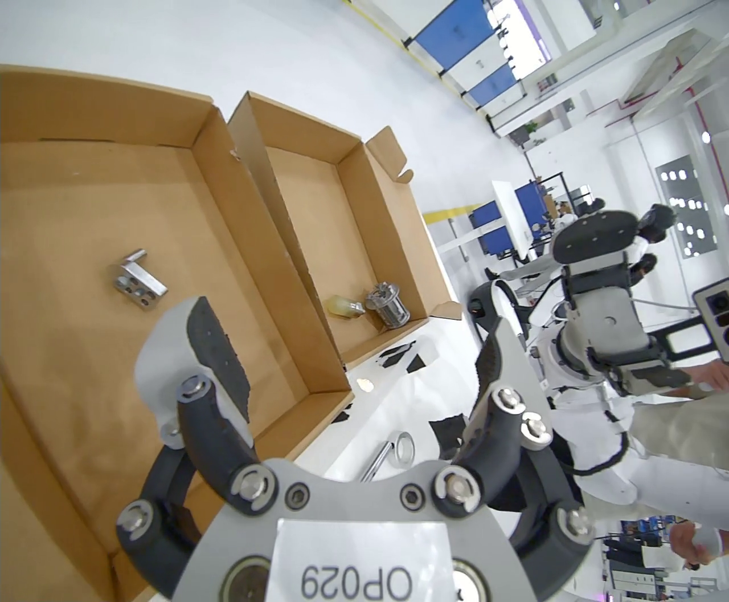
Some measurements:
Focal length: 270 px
Is the spot at pixel <239, 127> farther from the camera than the spot at pixel <574, 123>? (Y/N) N.
camera-to-spot at pixel <333, 64> minus camera-to-spot at pixel <208, 191>? Measure in cm. My estimate is 167 cm.
Checking: how far is the spot at pixel <189, 95> from my camera right now? Measure in cm. The depth is 23 cm.
between the spot at pixel <238, 40> and the spot at pixel <584, 141> which is further from camera Probably the spot at pixel <584, 141>.
Distance of the spot at pixel <239, 127> relative to the spot at pixel <574, 123>? Measure in cm. About 811 cm, straight-line.
